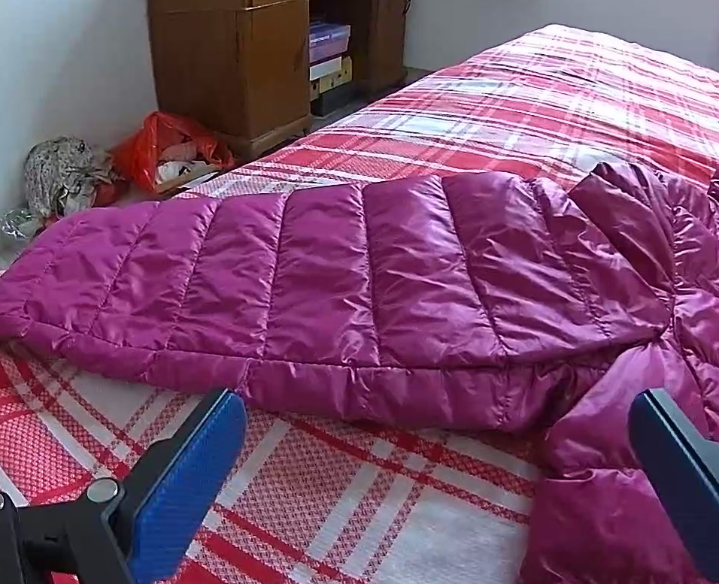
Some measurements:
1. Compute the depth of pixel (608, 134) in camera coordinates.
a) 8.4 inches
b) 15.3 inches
b
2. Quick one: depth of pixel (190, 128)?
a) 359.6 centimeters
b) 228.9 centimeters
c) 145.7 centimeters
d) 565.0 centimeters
c
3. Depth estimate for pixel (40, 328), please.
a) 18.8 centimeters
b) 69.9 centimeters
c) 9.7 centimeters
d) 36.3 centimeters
a
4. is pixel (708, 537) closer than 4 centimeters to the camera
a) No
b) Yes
a
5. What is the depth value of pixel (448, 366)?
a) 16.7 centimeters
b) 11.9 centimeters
a
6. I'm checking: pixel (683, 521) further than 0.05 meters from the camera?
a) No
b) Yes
b
